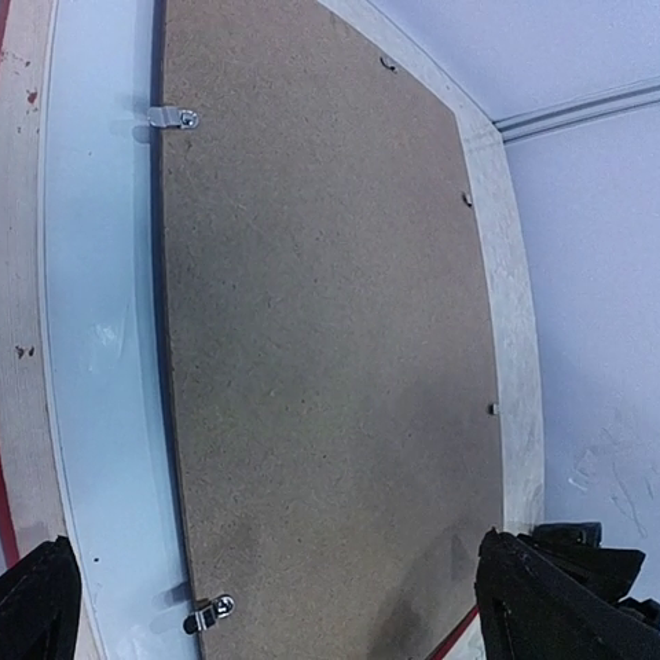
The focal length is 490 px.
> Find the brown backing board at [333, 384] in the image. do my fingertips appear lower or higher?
lower
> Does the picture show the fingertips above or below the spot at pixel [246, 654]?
above
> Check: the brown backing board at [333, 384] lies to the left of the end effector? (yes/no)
no
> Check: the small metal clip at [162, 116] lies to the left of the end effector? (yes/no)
yes
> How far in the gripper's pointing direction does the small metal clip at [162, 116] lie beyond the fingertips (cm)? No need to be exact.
11 centimeters
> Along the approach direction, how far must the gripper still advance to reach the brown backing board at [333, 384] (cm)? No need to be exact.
11 centimeters
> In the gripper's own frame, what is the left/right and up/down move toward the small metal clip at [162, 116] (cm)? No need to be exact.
left: 4 centimeters; up: 9 centimeters
